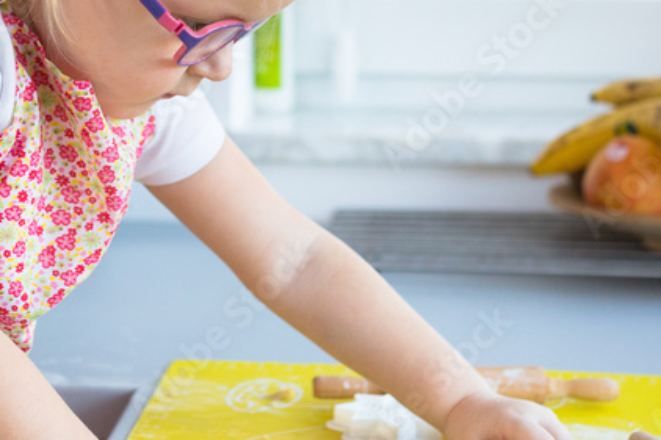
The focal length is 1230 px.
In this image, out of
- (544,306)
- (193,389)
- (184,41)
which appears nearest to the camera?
(184,41)

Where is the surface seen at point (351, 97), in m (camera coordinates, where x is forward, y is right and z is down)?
(1.54, 0.03, -0.15)

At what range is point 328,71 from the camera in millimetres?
1581

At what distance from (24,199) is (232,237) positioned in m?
0.18

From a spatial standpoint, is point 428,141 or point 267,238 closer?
point 267,238

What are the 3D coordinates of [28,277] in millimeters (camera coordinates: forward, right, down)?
(775, -190, 36)

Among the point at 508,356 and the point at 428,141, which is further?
the point at 428,141

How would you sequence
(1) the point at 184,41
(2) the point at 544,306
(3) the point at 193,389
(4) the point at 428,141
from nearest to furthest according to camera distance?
(1) the point at 184,41, (3) the point at 193,389, (2) the point at 544,306, (4) the point at 428,141

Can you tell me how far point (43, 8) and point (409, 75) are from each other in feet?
3.05

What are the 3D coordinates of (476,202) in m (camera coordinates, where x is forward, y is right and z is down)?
(1.39, 0.16, -0.02)

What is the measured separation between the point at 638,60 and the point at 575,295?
0.56 metres

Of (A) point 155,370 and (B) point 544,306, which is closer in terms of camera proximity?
(A) point 155,370

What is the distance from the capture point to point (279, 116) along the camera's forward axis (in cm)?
149

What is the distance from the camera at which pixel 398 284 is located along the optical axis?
3.72 ft

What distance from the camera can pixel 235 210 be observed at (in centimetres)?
88

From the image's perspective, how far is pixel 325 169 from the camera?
1396mm

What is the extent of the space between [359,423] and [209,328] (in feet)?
0.88

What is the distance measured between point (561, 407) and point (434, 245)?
414mm

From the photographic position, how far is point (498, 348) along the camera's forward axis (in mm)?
953

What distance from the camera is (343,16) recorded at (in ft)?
5.25

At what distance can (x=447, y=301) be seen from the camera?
108 cm

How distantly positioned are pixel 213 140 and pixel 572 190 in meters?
0.53

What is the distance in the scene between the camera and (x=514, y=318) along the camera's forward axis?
1036mm
